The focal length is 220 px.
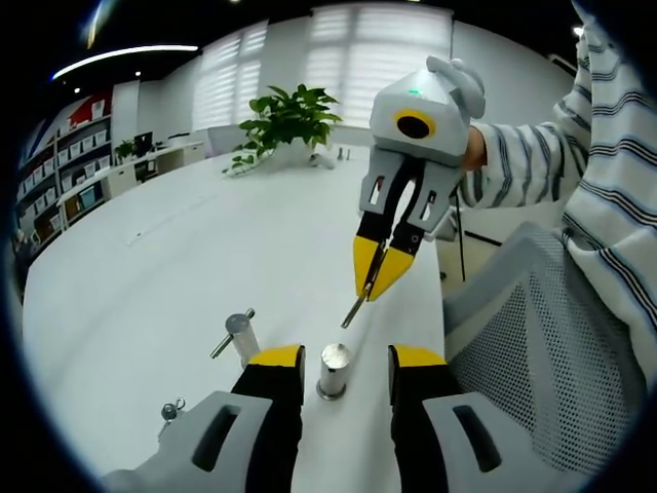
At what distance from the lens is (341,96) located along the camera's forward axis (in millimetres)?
2004

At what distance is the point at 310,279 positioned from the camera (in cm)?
28.5

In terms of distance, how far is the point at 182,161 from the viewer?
7.183 ft

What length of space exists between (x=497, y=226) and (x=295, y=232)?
252.1 cm

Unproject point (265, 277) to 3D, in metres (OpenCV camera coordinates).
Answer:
(-0.103, 0.034, 0.276)

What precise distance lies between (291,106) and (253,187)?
1.363 feet

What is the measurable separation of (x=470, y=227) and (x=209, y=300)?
2.584 metres

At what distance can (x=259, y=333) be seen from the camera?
0.204m

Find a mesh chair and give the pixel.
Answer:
[534,340]

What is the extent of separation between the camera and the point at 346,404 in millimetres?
154

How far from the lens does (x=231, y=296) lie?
0.786ft

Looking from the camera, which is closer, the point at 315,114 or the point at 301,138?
the point at 315,114

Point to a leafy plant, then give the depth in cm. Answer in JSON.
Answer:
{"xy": [288, 117], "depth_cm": 62.9}

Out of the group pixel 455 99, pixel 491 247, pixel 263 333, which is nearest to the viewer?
pixel 455 99

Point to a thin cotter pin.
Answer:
[355,308]

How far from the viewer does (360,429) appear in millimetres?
134

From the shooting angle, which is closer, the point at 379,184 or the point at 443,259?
the point at 379,184

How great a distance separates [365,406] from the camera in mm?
153

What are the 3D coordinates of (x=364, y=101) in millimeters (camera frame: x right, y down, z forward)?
(244, -1651, 1963)

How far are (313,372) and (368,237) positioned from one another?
5.13 inches
